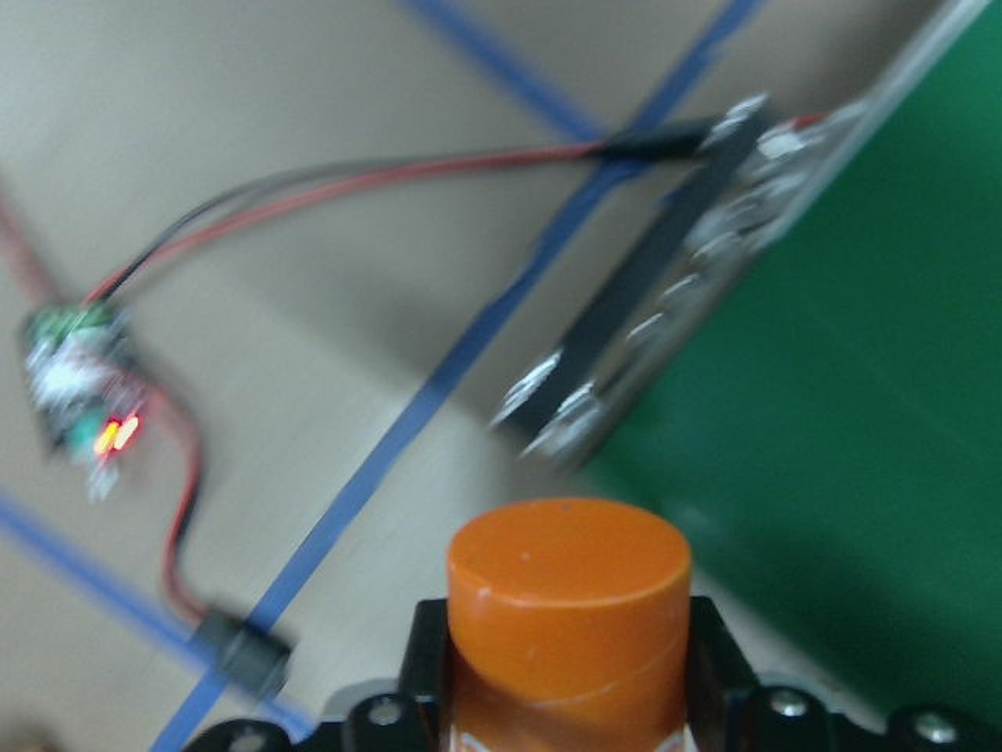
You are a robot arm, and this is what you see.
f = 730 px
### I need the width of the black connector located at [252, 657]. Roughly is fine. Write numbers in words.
two centimetres

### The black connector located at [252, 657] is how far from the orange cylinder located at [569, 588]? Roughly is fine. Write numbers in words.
twenty-two centimetres

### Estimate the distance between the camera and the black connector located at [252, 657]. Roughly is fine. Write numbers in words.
twenty-nine centimetres

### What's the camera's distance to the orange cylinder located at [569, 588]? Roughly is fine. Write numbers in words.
twelve centimetres

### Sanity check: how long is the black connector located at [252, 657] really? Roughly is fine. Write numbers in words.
four centimetres

